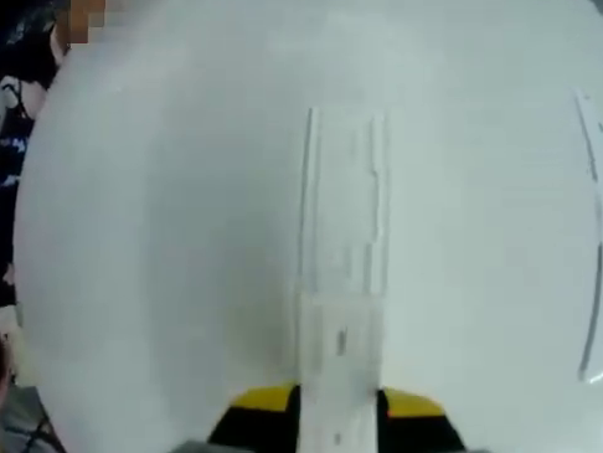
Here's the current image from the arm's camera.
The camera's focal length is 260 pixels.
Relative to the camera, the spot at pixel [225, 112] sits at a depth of 5.1 inches.
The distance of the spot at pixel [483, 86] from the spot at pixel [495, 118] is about 1.0 inches.
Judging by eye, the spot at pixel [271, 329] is 4.6 inches from the camera.
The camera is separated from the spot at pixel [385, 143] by 4.8 inches.
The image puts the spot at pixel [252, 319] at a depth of 4.7 inches.
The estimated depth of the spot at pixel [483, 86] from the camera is 4.8 inches.
